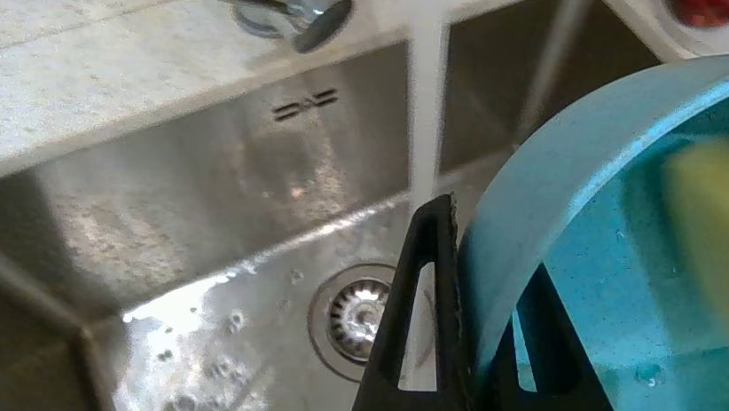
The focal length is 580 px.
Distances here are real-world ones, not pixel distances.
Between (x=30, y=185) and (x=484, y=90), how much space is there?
1.170 feet

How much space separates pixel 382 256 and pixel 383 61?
20.4 cm

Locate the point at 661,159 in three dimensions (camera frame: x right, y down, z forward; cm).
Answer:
(7.6, -1.2, 14.4)

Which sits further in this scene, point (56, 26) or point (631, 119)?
point (56, 26)

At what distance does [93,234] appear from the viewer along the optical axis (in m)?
0.438

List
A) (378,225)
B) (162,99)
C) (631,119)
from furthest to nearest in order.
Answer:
(378,225)
(162,99)
(631,119)

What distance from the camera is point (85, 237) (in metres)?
0.435

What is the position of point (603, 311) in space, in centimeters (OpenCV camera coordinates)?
(6.5, 2.9, 15.1)

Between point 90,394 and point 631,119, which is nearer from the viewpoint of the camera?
point 631,119

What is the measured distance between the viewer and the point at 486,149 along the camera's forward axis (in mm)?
591

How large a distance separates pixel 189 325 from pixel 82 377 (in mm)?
93

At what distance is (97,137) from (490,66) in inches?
12.14

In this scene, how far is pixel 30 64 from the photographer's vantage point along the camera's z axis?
1.378 ft

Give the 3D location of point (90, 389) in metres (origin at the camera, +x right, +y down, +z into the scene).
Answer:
(-0.226, 0.152, 0.483)

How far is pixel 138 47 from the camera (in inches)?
16.98

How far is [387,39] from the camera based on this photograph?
0.436 meters

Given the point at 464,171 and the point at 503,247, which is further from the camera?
the point at 464,171

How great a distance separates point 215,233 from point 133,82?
0.138m

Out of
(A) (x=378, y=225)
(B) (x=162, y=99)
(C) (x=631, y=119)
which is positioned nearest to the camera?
(C) (x=631, y=119)

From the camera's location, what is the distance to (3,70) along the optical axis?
0.415m

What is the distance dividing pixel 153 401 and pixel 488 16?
1.369ft

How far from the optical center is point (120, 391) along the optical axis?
1.624ft

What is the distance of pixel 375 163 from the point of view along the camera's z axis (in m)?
0.529
